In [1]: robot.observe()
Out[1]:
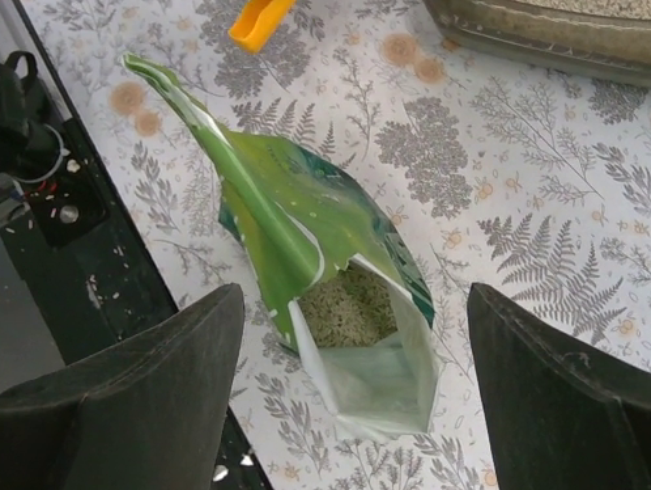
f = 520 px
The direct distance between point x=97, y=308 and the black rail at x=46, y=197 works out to 13.4 centimeters.
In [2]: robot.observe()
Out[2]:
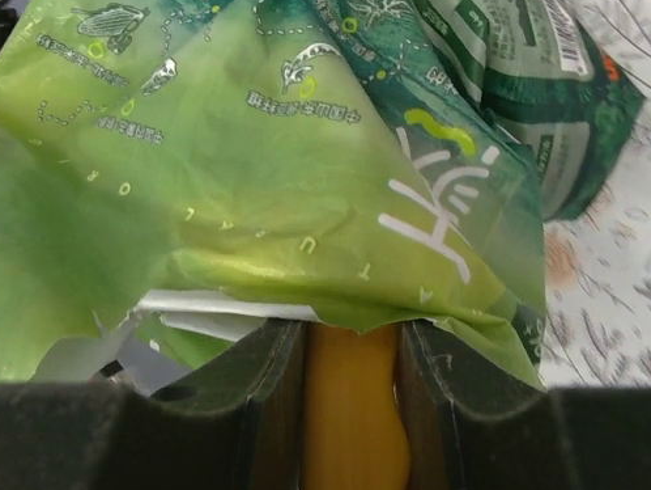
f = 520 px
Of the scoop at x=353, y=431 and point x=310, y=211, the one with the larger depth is point x=310, y=211.
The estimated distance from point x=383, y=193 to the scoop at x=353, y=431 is 5.2 centimeters.
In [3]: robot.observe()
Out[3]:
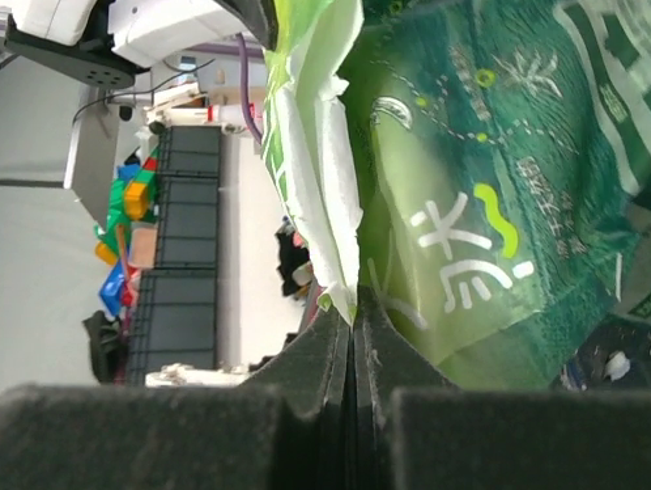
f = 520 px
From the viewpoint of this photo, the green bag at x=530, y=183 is 13.5 centimeters away.
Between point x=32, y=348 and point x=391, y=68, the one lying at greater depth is point x=32, y=348.
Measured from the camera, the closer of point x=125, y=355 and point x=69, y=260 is point x=125, y=355.
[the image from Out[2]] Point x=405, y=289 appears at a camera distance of 10.8 centimeters.
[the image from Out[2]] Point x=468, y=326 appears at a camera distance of 11.1 centimeters.
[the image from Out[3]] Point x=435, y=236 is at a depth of 13.4 centimeters.
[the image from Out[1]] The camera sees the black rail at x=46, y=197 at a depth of 56.1 centimeters.
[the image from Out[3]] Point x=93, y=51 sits 52.1 centimeters from the camera.
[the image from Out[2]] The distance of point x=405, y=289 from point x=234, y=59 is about 8.2 centimeters.
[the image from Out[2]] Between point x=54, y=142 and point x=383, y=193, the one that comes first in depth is point x=383, y=193.
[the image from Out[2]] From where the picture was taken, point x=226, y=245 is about 12.2 centimeters away.
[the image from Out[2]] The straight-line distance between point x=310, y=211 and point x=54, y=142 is 8.8 centimeters.
